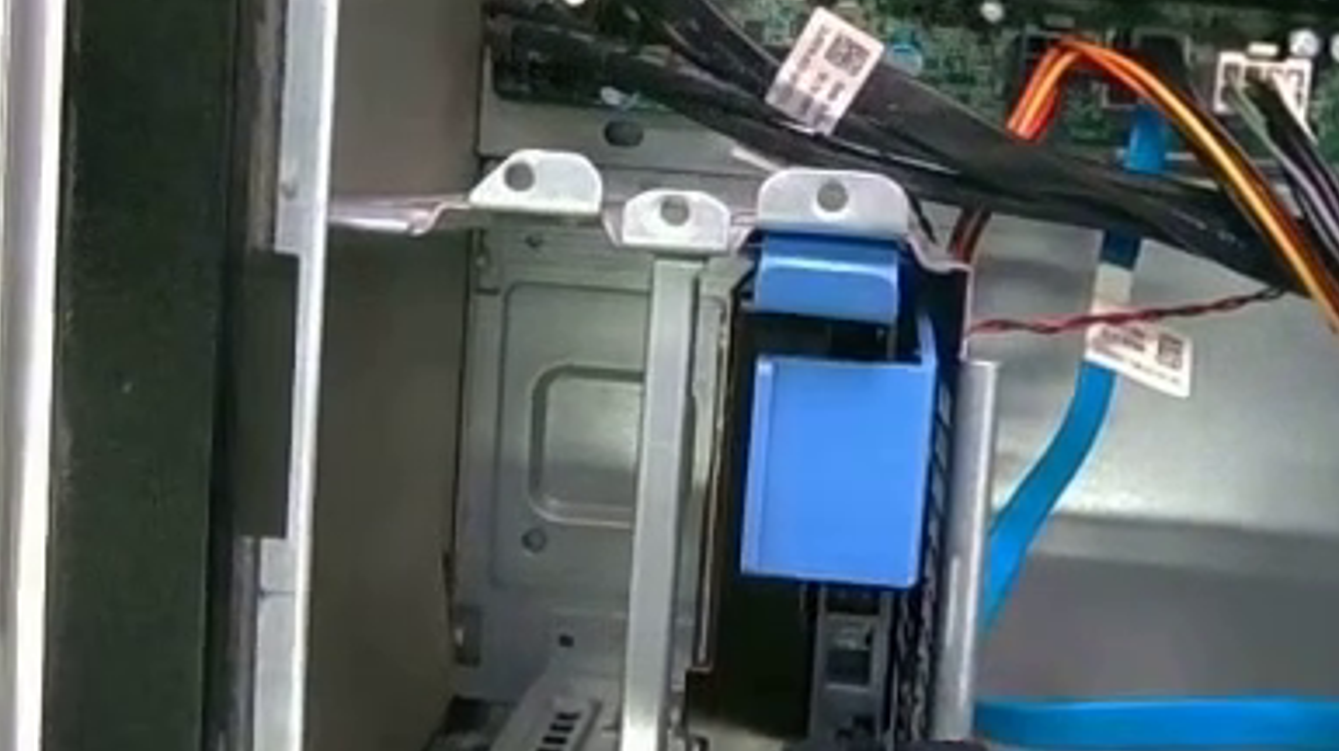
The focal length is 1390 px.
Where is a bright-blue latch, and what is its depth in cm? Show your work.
Position in the image: (839, 429)
Opposite edges: (836, 581), (851, 237)
Size in the image = sqrt((851 - 836)**2 + (581 - 237)**2) = 344 px
Actual size ~ 4.0 cm
Depth = focal length * actual size / size in the image = 1390 * 4.0 / 344 = 16.2 cm
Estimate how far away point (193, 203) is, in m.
0.145
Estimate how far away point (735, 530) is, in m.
0.166
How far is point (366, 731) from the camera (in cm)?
24.4
